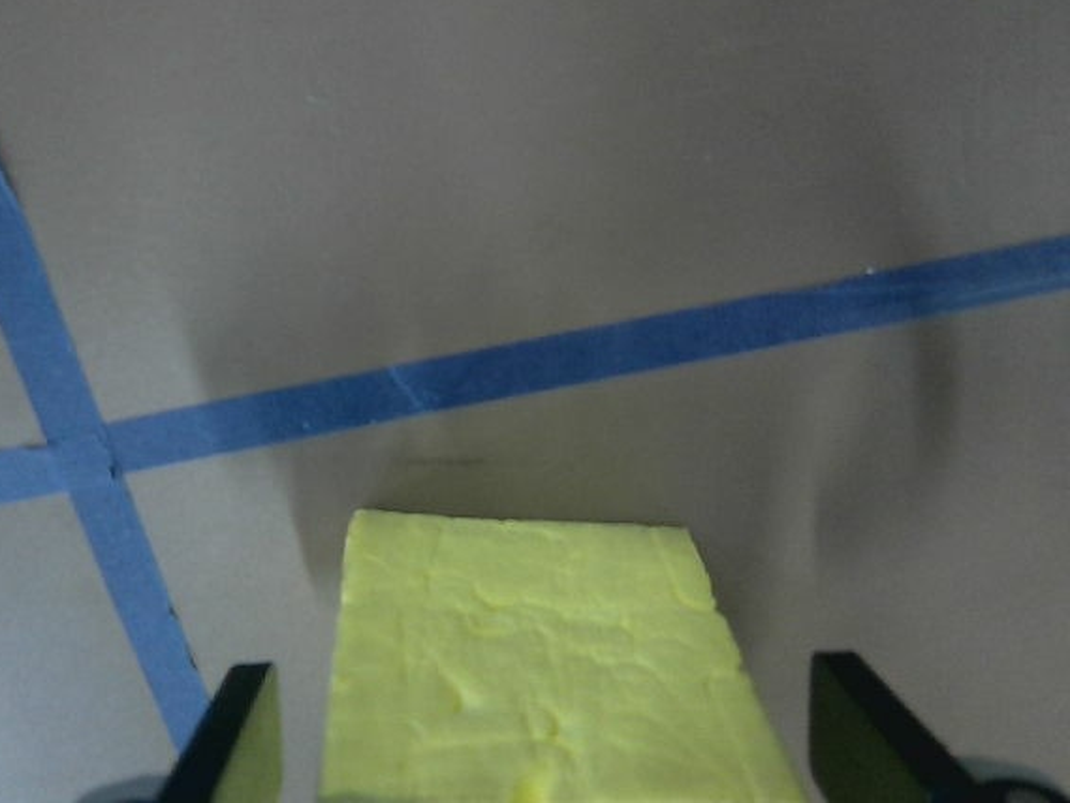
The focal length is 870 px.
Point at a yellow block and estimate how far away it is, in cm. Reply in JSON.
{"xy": [525, 661], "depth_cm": 12.7}
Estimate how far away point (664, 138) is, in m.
0.137
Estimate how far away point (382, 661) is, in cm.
12.5
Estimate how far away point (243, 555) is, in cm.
16.1
